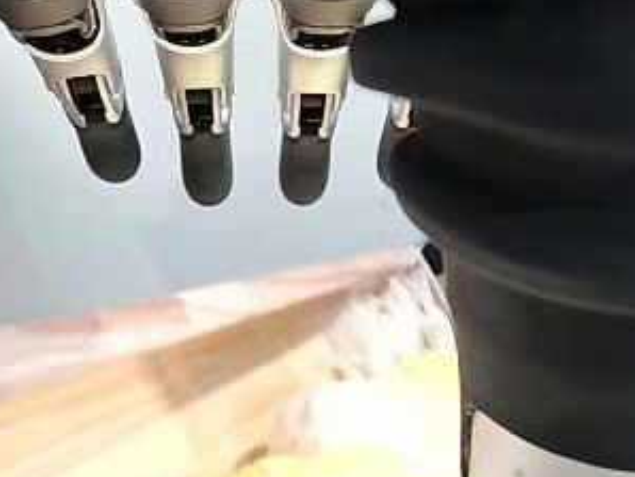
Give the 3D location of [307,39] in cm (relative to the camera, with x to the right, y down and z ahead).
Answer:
(-0.3, -4.3, 15.3)

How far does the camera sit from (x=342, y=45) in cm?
15.4

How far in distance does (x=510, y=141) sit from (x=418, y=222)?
14 millimetres

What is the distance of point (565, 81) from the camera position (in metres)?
0.049

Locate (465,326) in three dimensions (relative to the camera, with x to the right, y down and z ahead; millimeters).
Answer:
(15, 9, 68)

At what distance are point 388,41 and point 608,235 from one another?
26 millimetres

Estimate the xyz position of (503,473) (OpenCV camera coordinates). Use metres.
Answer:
(0.021, 0.027, 0.072)

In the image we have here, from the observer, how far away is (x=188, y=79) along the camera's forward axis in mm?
169

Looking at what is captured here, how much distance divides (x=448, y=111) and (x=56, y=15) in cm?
9.6

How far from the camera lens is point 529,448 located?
0.068 meters

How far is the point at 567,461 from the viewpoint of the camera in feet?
0.214

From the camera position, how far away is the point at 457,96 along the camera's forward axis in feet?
0.183

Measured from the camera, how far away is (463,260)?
62 millimetres

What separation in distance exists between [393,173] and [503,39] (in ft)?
0.064

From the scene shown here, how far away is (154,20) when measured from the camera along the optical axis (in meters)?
0.152

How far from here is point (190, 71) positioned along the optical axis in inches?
6.55
